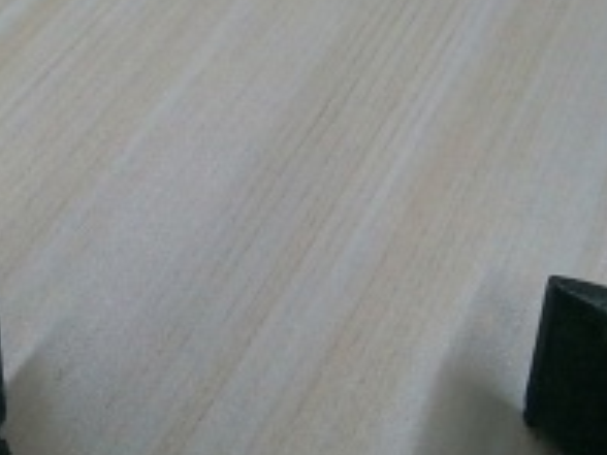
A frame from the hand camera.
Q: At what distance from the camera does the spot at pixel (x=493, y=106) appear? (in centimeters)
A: 14.3cm
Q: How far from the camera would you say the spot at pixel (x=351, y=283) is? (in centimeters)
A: 11.7cm
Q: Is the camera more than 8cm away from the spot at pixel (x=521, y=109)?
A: yes
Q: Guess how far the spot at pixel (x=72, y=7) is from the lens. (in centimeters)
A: 14.3cm
